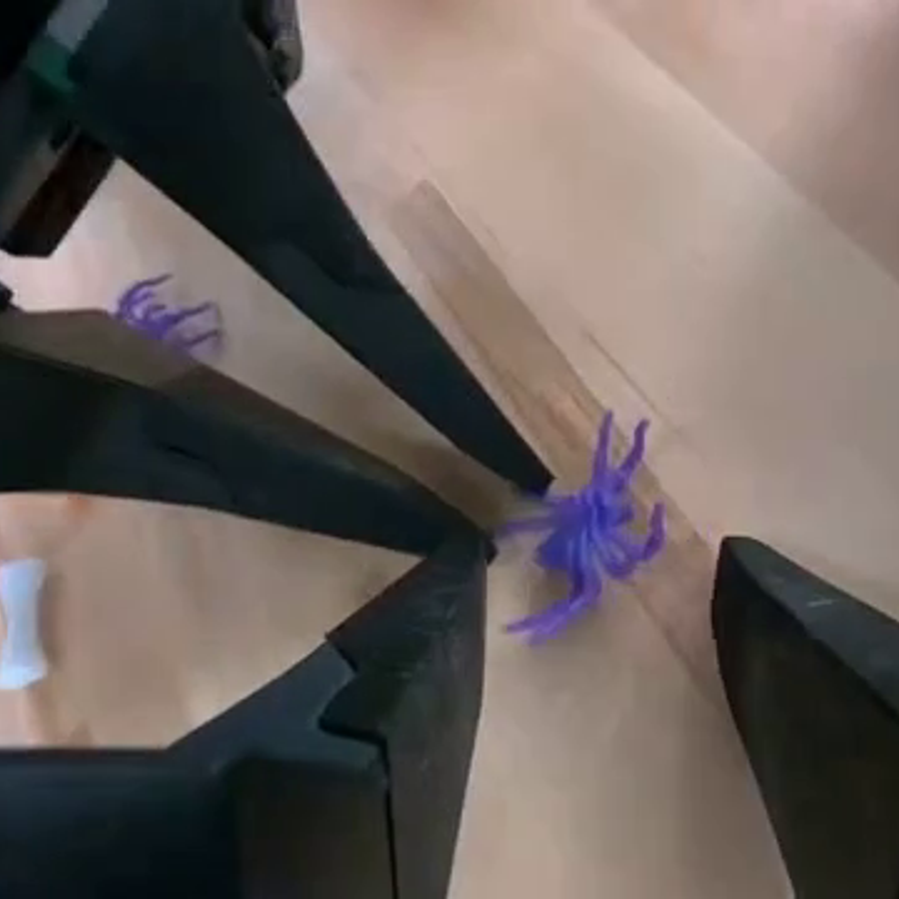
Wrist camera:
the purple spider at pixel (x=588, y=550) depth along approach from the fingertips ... 1 cm
